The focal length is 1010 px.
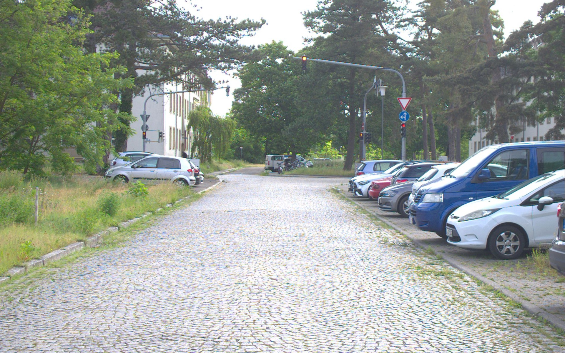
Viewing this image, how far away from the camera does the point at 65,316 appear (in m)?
9.84

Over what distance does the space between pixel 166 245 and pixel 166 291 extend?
21.8 ft

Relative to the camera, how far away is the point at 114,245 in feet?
61.6

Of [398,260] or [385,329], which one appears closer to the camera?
[385,329]

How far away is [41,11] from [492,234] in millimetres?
27218

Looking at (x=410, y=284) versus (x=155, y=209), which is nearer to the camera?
(x=410, y=284)

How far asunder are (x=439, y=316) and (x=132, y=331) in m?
3.24

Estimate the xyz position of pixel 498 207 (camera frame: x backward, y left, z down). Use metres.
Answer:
(-16.72, -3.62, 0.57)

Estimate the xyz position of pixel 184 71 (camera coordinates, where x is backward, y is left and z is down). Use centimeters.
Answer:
(-6050, 574, -606)

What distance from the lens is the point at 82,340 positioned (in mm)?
8584

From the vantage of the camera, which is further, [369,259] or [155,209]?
[155,209]

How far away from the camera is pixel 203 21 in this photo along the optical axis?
65.7 meters

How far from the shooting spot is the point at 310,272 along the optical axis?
14.0m

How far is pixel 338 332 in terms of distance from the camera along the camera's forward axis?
898cm

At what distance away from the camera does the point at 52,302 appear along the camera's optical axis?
36.3 feet

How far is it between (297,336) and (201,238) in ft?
36.0

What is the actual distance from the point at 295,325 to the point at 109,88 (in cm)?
3135

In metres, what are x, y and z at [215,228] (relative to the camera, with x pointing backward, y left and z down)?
(-22.00, 1.41, 1.20)

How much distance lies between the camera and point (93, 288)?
1209cm

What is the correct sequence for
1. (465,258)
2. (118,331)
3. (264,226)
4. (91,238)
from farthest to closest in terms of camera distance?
(264,226), (91,238), (465,258), (118,331)

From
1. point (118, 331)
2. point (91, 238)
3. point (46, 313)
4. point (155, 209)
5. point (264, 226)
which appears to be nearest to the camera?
point (118, 331)

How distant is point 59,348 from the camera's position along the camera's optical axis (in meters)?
8.24

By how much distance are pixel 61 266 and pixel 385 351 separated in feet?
25.6
